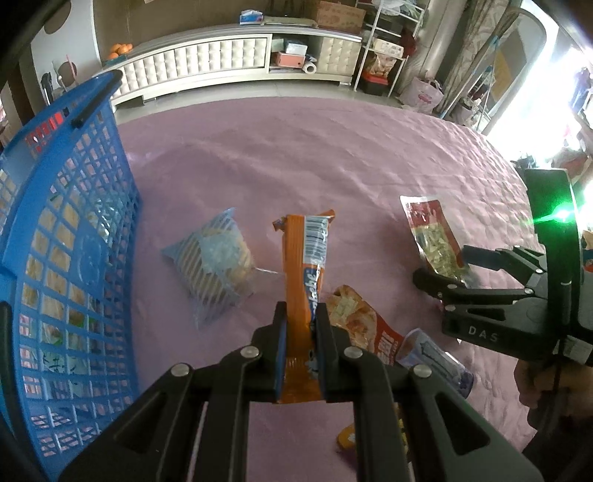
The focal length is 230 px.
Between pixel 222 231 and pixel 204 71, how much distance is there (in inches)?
55.31

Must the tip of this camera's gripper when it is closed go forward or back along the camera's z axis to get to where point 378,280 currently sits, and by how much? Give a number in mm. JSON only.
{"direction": "forward", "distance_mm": 41}

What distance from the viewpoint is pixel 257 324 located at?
0.476 ft

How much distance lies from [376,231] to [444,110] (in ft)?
5.83

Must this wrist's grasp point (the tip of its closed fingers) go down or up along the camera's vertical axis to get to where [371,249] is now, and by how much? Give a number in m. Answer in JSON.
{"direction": "up", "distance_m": 0.034}

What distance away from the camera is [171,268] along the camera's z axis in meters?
0.15

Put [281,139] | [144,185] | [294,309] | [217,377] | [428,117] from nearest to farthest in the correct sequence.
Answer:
[217,377], [294,309], [144,185], [281,139], [428,117]

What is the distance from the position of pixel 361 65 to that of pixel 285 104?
1.38 meters

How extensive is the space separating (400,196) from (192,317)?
0.22 meters

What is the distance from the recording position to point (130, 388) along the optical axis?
99 mm

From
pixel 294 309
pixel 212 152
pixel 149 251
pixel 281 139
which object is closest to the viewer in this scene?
pixel 294 309

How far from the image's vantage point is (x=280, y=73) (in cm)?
110.9

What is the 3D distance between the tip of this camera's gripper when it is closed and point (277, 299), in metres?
0.03

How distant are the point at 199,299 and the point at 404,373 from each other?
0.437ft

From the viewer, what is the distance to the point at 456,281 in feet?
0.46

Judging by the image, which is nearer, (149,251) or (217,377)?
(217,377)

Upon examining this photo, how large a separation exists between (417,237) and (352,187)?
80 mm

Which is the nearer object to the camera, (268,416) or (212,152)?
(268,416)

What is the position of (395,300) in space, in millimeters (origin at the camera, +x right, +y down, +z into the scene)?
(75, 41, 166)

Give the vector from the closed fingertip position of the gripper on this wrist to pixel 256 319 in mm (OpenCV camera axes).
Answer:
(-30, 13, 16)

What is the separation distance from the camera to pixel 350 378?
6.8 cm

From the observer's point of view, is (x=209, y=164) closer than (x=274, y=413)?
No

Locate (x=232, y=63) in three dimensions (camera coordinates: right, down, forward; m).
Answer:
(-0.399, -1.096, 0.965)

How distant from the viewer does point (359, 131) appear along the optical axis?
0.871 feet

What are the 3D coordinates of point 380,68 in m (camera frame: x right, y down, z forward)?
(0.537, -1.217, 1.100)

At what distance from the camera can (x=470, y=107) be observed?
1328 mm

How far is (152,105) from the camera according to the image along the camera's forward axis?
0.97 m
